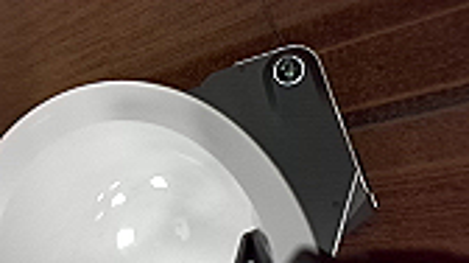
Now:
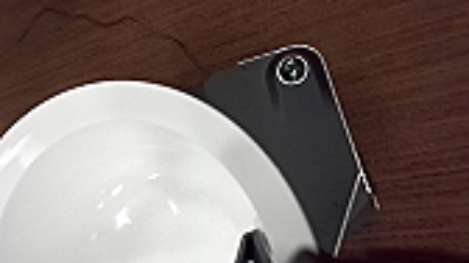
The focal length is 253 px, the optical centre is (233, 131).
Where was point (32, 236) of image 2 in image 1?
out of view
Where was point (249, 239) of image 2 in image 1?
on the gripper
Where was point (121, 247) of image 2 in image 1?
out of view
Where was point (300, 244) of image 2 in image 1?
on the gripper
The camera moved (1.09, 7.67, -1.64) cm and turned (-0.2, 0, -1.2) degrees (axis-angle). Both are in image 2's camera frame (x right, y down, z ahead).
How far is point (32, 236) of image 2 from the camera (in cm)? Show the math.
Match in image 1: out of view, so can't triangulate
Estimated depth: about 15.1 cm
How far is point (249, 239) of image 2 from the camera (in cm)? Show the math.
Match in image 1: it moves with the camera, so can't triangulate
Estimated depth: about 11.9 cm
